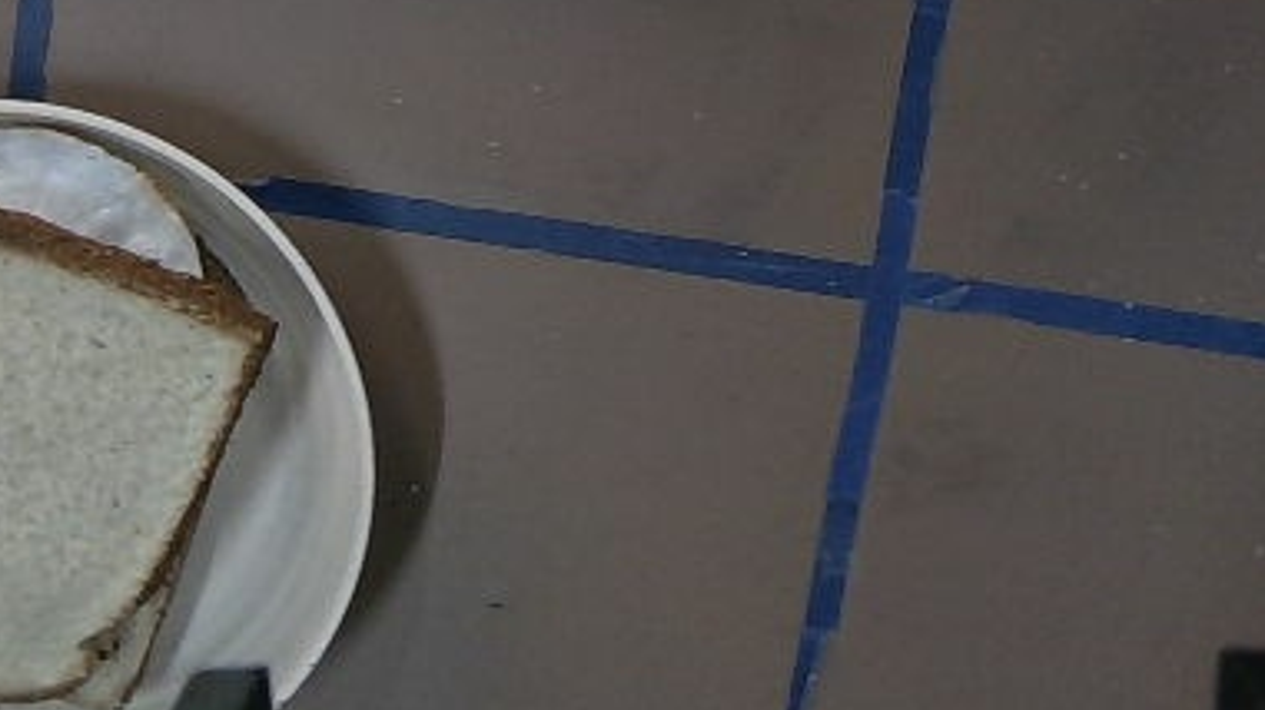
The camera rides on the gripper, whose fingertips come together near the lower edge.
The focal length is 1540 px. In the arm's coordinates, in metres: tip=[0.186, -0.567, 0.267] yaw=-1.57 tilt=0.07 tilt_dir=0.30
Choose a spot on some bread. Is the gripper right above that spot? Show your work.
Bread: pixel (21, 399)
Where the gripper would land: (686, 294)
Error right in the image: about -0.172 m
Error up in the image: about -0.017 m
Image right, in the arm's axes = (cos(yaw), sin(yaw)) = (cos(-1.57), sin(-1.57)) = (0.001, -1.000)
Image up, in the arm's axes = (-sin(yaw), cos(yaw)) = (1.000, 0.001)
Move = error right * image right + error up * image up = -0.172 * (0.001, -1.000) + (-0.017) * (1.000, 0.001) = (-0.017, 0.172) m
Target = tip + move = (0.186, -0.567) + (-0.017, 0.172) = (0.169, -0.395) m
Length of the move = sqrt((-0.017)^2 + 0.172^2) = 0.173 m
Lined up (within 0.02 m)? 0.173 >= 0.02, so no
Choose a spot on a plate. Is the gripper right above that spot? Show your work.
Plate: pixel (287, 519)
Where the gripper would land: (686, 294)
Error right in the image: about -0.114 m
Error up in the image: about -0.060 m
Image right, in the arm's axes = (cos(yaw), sin(yaw)) = (cos(-1.57), sin(-1.57)) = (0.001, -1.000)
Image up, in the arm's axes = (-sin(yaw), cos(yaw)) = (1.000, 0.001)
Move = error right * image right + error up * image up = -0.114 * (0.001, -1.000) + (-0.060) * (1.000, 0.001) = (-0.060, 0.114) m
Target = tip + move = (0.186, -0.567) + (-0.060, 0.114) = (0.126, -0.453) m
Length of the move = sqrt((-0.060)^2 + 0.114^2) = 0.129 m
Lined up (within 0.02 m)? 0.129 >= 0.02, so no
